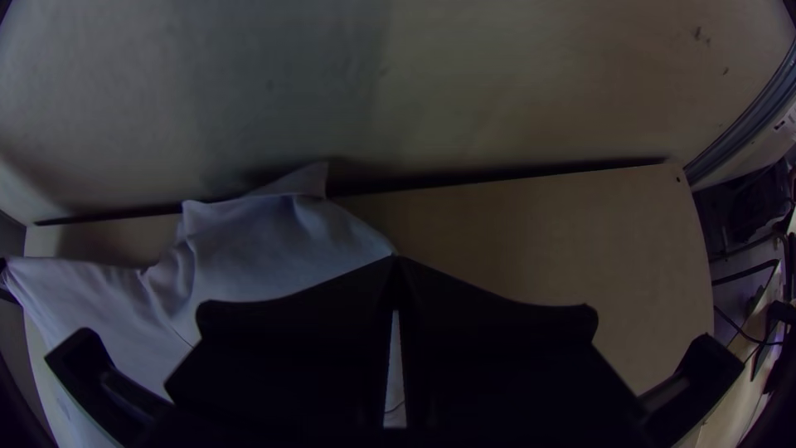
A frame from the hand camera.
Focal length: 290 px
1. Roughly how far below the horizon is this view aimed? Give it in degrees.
74
